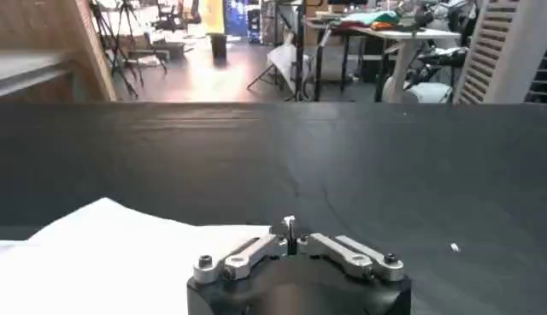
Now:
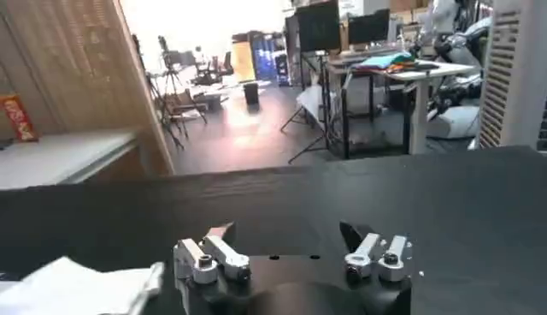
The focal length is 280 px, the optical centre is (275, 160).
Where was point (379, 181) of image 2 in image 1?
[375, 126]
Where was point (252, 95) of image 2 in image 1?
[220, 46]
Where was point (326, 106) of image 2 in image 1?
[298, 66]
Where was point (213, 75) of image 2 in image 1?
[177, 20]
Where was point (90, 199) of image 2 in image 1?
out of view
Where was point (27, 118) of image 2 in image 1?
out of view
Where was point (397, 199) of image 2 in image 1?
[401, 149]
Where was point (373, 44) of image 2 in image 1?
[352, 7]
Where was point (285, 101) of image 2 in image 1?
[254, 59]
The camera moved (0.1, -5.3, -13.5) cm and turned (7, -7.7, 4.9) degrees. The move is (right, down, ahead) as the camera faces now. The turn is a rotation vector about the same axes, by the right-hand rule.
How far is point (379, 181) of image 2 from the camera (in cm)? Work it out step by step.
Match in image 1: (375, 126)
Lens distortion: small
With the camera's turn undone = (375, 126) rotated by (-7, 7.7, -4.9) degrees = (417, 149)
Shift in x = 417 - 379 = 38 px
Pixels from centre = 417 - 275 = 142 px
Depth = (focal length * move right - pixels from centre * move ahead) / shift = (280 * 0.1 - 142 * (-13.5)) / 38 = (28 - (-1917)) / 38 = 1945 / 38 = 51.2 cm
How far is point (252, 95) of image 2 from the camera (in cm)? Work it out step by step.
Match in image 1: (220, 46)
Lens distortion: small
With the camera's turn undone = (220, 46) rotated by (-7, 7.7, -4.9) degrees = (252, 89)
Shift in y = 89 - 95 = -6 px, too small to triangulate
Depth by eye ~ 535.5 cm
